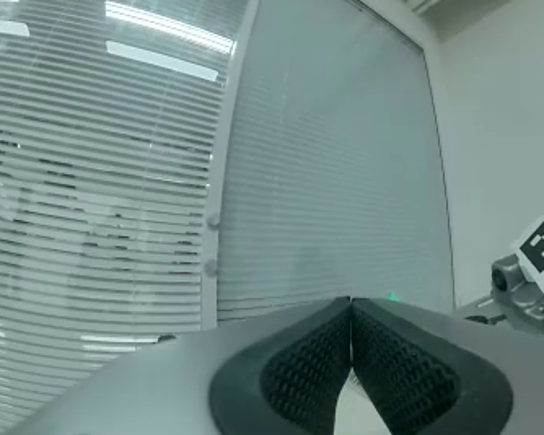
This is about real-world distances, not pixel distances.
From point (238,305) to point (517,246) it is 23.4 inches.
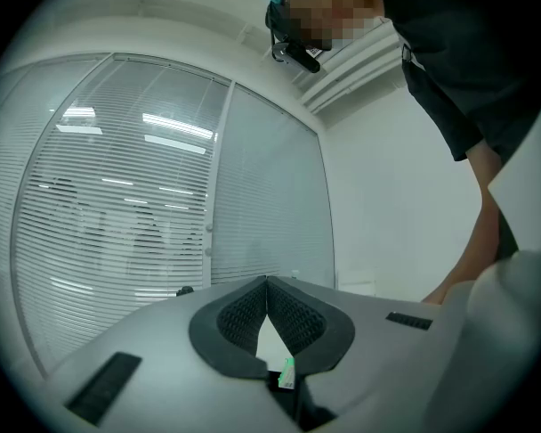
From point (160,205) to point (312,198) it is 40.8 inches.
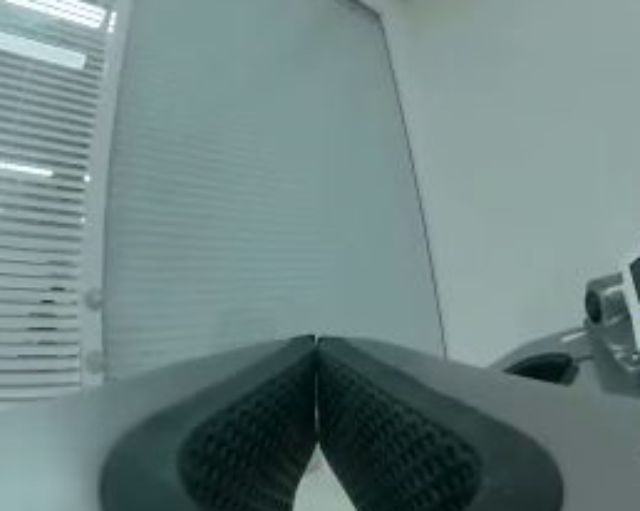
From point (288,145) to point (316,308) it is 17.2 inches.
